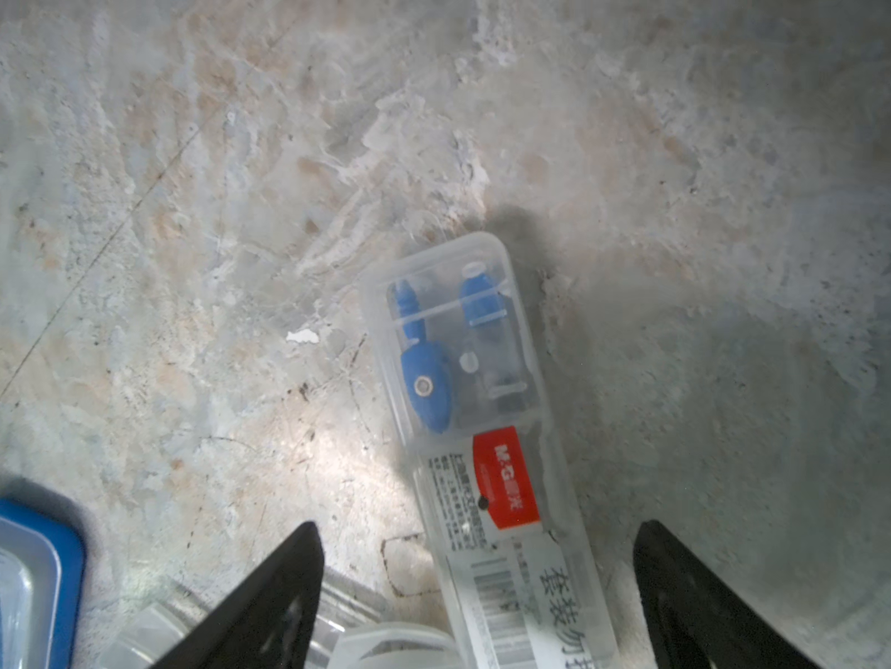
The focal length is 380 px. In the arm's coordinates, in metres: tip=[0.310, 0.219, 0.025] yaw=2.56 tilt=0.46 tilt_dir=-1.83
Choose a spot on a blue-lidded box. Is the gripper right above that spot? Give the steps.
Blue-lidded box: at (33, 577)
Going straight down, the gripper lands at: (476, 531)
Offset right in the image ≈ -0.154 m
Offset up in the image ≈ -0.031 m
Image right, in the arm's axes = (cos(yaw), sin(yaw)) = (cos(2.56), sin(2.56)) = (-0.836, 0.549)
Image up, in the arm's axes = (-sin(yaw), cos(yaw)) = (-0.549, -0.836)
Move = offset right × image right + offset up × image up = -0.154 × (-0.836, 0.549) + (-0.031) × (-0.549, -0.836) = (0.146, -0.059) m
Goal = tip + move = (0.310, 0.219) + (0.146, -0.059) = (0.456, 0.160) m
Length of the move = √(0.146² + (-0.059)²) = 0.157 m
Lined up (within 0.02 m)? 0.157 ≥ 0.02, so no
